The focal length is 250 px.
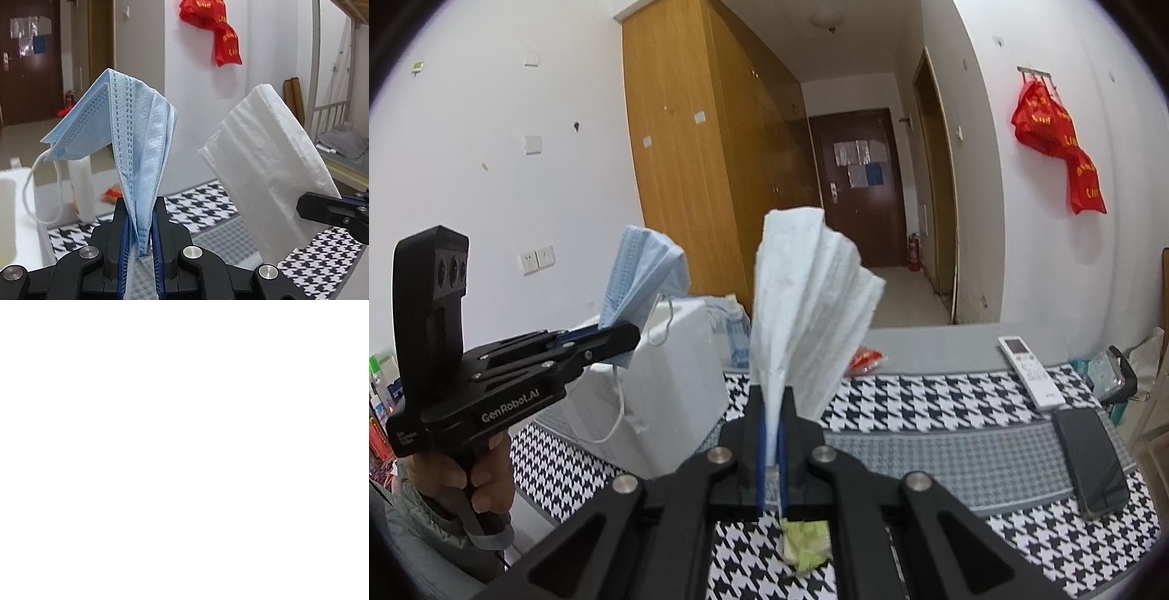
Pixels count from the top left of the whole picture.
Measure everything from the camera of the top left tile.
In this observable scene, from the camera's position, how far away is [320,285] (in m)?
0.289

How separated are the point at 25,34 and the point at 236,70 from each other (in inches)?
119.53

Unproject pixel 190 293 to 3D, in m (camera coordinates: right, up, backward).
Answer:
(0.004, -0.045, -0.069)

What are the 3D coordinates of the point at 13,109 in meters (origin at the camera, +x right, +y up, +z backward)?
(-2.536, 0.607, -3.011)

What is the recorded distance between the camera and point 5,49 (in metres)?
2.647

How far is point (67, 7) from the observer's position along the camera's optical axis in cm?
296.9

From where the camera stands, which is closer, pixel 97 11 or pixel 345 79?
pixel 345 79

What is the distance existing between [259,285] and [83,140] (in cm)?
13.4

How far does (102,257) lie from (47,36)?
12.755 feet

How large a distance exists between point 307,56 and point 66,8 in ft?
10.912

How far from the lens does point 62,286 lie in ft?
0.193

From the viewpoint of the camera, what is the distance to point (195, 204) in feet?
1.575

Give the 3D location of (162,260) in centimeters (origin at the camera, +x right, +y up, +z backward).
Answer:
(-0.6, -3.8, -7.8)

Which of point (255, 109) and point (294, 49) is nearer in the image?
point (255, 109)

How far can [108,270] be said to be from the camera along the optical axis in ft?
0.240

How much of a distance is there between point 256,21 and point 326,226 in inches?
78.08

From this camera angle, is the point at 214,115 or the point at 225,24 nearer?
the point at 225,24

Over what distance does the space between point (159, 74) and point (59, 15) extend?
2.718 m

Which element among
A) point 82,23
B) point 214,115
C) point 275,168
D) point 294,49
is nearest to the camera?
point 275,168

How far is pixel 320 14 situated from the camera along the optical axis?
3.697ft

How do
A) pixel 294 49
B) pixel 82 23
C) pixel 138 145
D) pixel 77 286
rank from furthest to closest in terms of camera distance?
pixel 82 23 → pixel 294 49 → pixel 138 145 → pixel 77 286

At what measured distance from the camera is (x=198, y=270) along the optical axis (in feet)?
0.241

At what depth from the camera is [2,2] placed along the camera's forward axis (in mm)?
2344
